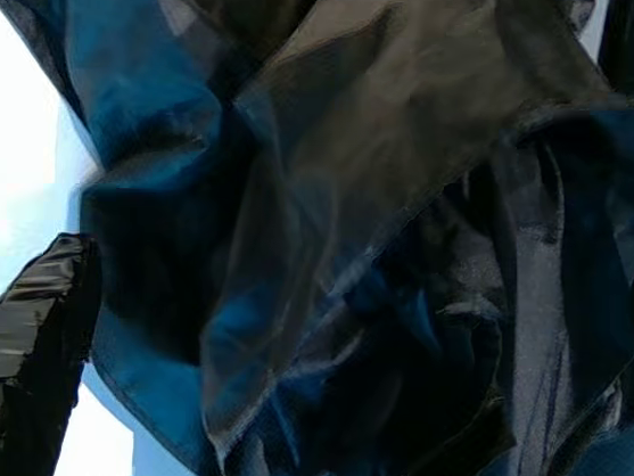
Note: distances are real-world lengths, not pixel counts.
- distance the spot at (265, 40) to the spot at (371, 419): 92 millimeters
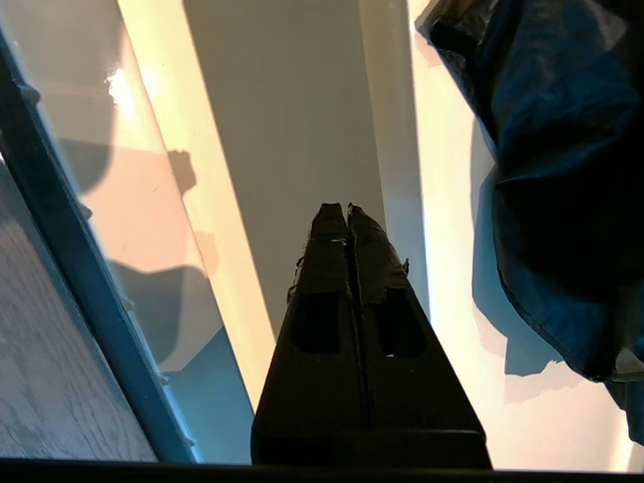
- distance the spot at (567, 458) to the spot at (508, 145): 241 millimeters
